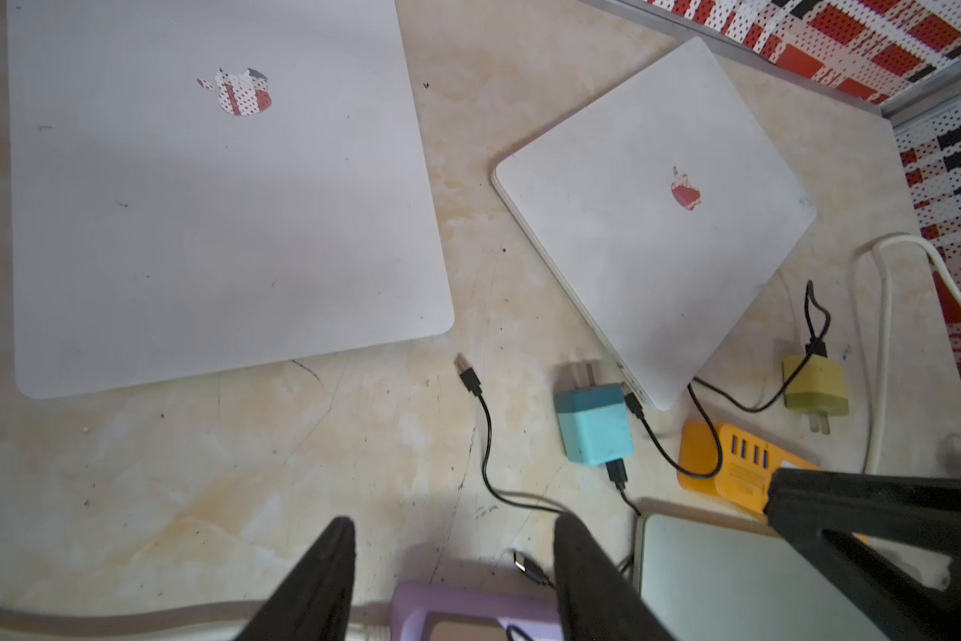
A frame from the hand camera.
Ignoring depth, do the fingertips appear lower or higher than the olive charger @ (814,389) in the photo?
The fingertips are lower in the photo.
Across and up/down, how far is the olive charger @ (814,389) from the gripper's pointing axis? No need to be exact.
Move the gripper 0.31 m to the right and 0.10 m down.
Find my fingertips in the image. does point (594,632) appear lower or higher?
Point (594,632) is lower in the image.
